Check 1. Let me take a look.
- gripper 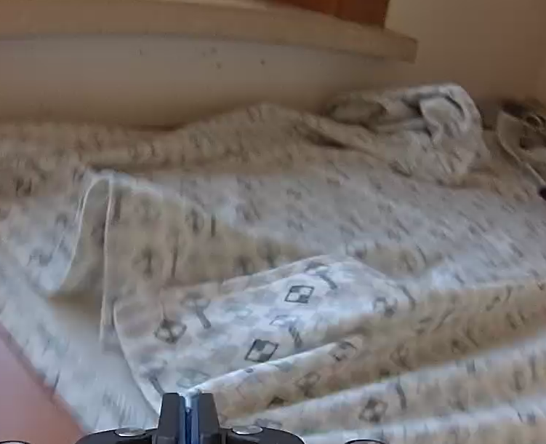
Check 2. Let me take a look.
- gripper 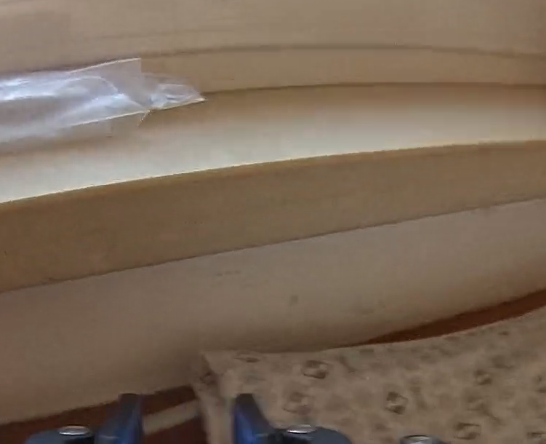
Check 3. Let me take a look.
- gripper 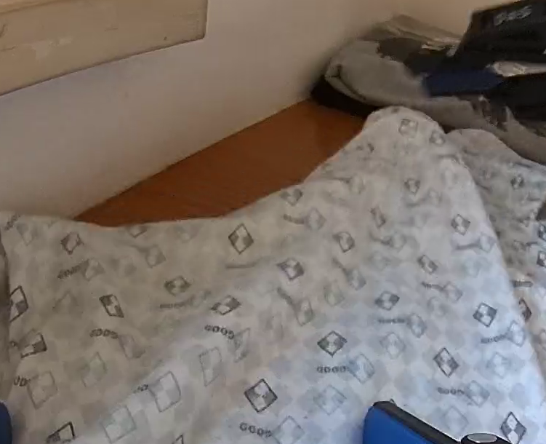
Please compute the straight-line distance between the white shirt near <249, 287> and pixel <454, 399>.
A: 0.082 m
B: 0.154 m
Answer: A
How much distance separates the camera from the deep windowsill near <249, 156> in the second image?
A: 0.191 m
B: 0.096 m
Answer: A
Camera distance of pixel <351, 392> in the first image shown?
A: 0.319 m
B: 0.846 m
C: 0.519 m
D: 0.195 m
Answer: D
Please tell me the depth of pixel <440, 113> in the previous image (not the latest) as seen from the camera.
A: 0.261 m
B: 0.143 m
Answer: A
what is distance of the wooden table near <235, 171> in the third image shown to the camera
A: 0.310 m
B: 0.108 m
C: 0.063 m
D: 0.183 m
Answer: A
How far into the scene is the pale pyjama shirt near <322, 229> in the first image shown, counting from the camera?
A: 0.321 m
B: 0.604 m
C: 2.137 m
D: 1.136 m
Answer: A
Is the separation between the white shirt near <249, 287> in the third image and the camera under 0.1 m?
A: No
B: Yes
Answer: A
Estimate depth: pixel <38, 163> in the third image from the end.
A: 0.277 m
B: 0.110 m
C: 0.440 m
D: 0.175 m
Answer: A
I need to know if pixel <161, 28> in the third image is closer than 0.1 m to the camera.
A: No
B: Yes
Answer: A
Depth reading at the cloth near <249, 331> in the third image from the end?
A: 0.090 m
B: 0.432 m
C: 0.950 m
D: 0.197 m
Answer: D
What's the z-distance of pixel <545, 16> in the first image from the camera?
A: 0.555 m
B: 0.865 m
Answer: B
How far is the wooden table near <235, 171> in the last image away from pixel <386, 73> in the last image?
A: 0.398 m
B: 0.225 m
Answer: B
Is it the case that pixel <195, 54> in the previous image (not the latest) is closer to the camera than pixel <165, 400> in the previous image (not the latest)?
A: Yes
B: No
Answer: B
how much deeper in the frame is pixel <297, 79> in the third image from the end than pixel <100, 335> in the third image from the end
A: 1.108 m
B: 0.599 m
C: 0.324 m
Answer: C
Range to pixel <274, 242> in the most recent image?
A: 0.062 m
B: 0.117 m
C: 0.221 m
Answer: C
